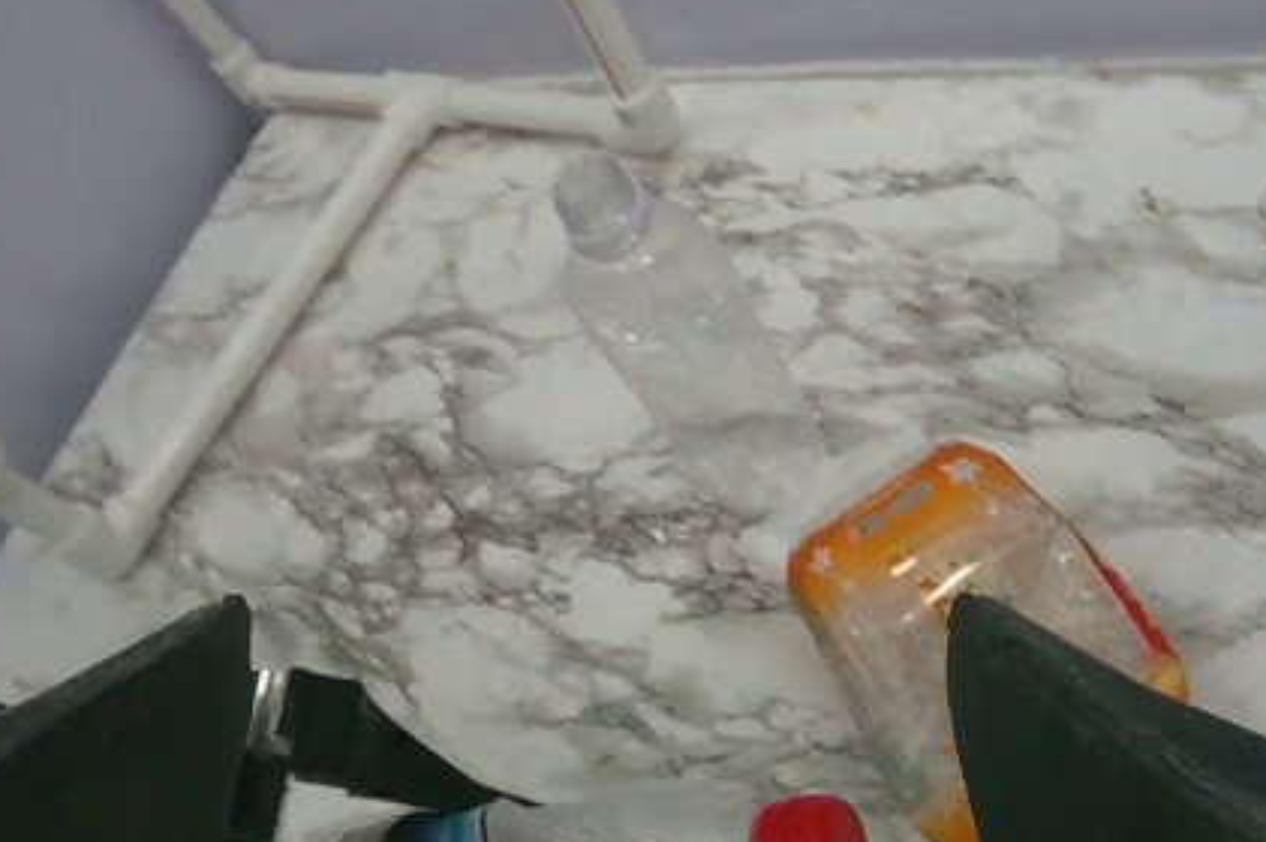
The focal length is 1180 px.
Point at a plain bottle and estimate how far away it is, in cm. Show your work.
Pixel: (654, 293)
Edge pixels: (621, 375), (745, 284)
Size in the image = √((745 − 621)² + (375 − 284)²) = 154 px
Real size ≈ 5.9 cm
Distance = focal length × real size / size in the image = 1180 × 5.9 / 154 = 45.2 cm
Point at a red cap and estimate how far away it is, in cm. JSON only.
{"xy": [807, 840], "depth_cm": 28.3}
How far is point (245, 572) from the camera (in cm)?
67.4
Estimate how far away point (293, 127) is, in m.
0.89
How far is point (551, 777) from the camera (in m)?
0.54
